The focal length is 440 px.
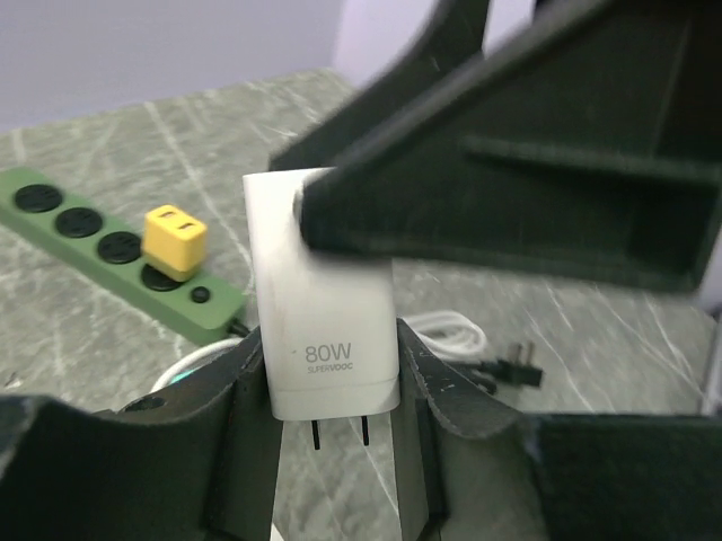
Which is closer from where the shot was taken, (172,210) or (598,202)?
(598,202)

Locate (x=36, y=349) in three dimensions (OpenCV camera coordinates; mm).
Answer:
(-232, 55, 313)

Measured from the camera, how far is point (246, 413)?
86 millimetres

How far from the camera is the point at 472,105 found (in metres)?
0.08

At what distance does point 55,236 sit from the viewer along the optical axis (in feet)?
1.15

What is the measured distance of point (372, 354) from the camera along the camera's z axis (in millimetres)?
97

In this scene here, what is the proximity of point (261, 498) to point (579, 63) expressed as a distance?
112 millimetres

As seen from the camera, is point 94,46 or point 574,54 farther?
point 94,46

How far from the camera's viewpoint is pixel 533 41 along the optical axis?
0.08 m

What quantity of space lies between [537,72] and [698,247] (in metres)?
0.05

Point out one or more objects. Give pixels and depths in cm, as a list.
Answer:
- black plug (496,366): 38.2 cm

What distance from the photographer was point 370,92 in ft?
0.51

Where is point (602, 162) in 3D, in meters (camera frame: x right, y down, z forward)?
(0.047, -0.022, 0.085)

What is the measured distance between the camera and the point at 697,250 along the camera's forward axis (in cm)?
8.5

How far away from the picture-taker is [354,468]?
1.029 ft

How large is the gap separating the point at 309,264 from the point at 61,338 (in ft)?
1.03

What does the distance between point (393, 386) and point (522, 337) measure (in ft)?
1.25
